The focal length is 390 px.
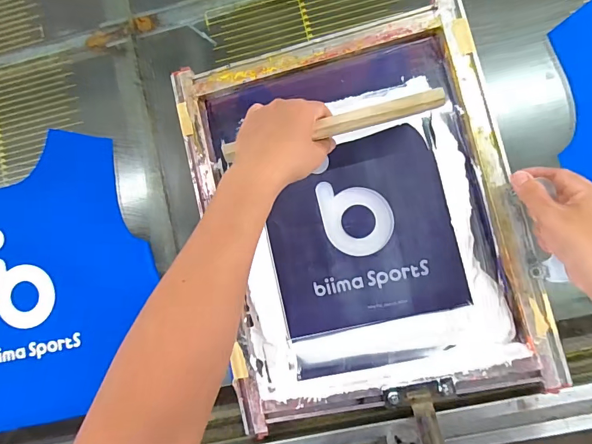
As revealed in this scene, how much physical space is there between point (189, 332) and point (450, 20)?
485 mm

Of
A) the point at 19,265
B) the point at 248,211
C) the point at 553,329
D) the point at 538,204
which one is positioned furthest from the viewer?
the point at 19,265

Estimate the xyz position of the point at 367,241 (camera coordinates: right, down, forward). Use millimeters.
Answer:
(94, 25, 533)

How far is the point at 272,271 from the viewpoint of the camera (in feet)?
1.769

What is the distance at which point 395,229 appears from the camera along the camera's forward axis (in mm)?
528

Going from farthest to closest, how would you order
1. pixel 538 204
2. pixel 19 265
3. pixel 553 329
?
pixel 19 265 > pixel 553 329 > pixel 538 204

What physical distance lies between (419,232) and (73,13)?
62.1cm

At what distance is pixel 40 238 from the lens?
0.558 m

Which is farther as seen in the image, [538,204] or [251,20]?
[251,20]

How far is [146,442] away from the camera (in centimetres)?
24.5

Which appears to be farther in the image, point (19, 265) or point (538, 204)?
point (19, 265)

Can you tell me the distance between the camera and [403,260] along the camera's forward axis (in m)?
0.529

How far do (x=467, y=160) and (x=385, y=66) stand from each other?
0.167 m

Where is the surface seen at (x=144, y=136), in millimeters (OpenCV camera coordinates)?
(-230, -129, 558)

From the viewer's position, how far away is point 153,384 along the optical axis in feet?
0.854

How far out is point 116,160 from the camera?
0.556m

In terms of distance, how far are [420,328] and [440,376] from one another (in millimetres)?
60

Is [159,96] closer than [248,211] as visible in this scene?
No

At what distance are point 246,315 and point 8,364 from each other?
1.184 feet

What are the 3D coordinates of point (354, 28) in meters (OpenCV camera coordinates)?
(0.079, -0.262, 0.511)

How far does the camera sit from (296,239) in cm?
54.1

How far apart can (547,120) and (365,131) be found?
254 mm

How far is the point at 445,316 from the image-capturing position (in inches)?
20.93
